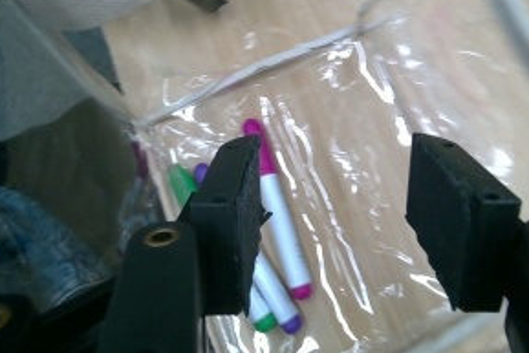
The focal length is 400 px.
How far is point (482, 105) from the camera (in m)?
0.321
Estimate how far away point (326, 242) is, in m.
0.290
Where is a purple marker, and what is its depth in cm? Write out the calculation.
Position in the image: (280, 224)
Edges: (249, 119), (304, 297)
Size in pixels = √((304 − 249)² + (297 − 119)²) = 186 px
Real size ≈ 13.8 cm
Distance = focal length × real size / size in pixels = 400 × 13.8 / 186 = 29.7 cm
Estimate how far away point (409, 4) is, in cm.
34.8
